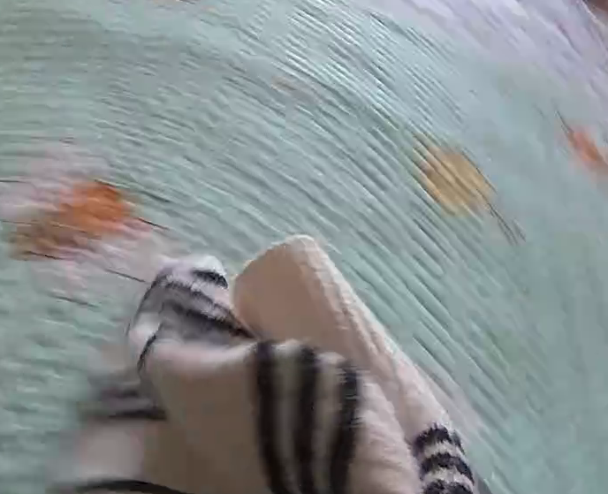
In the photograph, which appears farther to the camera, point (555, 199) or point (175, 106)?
point (555, 199)

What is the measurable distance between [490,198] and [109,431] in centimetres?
41.4

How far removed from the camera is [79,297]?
13.99 inches

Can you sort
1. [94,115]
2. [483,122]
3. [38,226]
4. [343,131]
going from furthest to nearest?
1. [483,122]
2. [343,131]
3. [94,115]
4. [38,226]

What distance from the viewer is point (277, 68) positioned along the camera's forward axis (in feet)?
2.04

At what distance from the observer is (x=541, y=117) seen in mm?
791

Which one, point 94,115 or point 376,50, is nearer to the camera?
point 94,115

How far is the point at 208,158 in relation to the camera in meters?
0.48

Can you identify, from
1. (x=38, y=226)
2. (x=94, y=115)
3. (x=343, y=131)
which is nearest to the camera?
(x=38, y=226)

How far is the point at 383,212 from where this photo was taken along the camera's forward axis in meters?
0.52

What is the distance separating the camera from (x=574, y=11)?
1.39 m

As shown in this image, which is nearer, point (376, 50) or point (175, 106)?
point (175, 106)

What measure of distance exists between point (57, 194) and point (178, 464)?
205mm

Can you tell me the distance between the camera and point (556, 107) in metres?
0.84

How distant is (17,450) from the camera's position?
0.28 m

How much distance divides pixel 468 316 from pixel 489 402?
74 mm

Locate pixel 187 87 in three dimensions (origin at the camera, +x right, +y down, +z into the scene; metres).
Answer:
(-0.100, -0.137, 0.546)

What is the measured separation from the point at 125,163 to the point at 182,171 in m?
0.04

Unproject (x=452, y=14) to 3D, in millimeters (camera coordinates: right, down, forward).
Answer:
(212, -364, 961)

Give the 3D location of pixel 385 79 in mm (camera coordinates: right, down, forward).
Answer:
(82, -180, 690)

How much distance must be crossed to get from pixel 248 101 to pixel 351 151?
9.8cm

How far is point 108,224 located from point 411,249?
223 mm

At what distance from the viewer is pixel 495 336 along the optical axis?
45.7 cm
